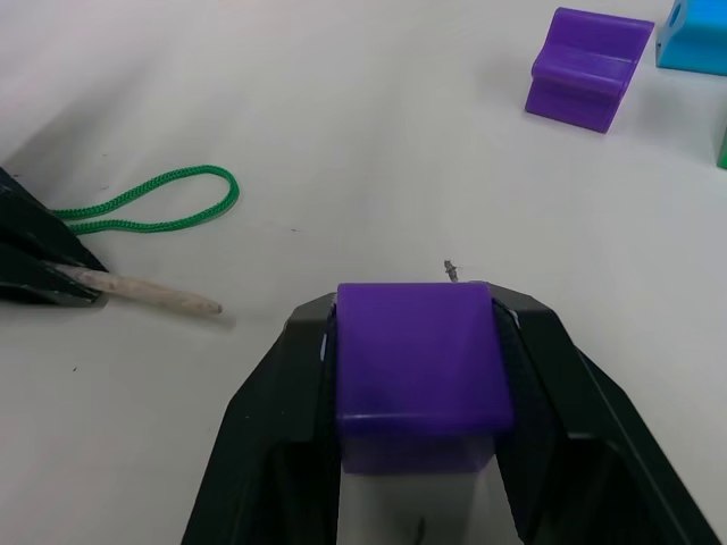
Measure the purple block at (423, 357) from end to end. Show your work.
True span ~ 3.7 cm
Endpoints: (423, 284), (425, 472)
Span in the image = sqrt((425 - 423)**2 + (472 - 284)**2) = 188 px
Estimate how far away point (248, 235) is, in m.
0.14
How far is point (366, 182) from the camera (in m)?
0.15
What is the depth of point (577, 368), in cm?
6.4
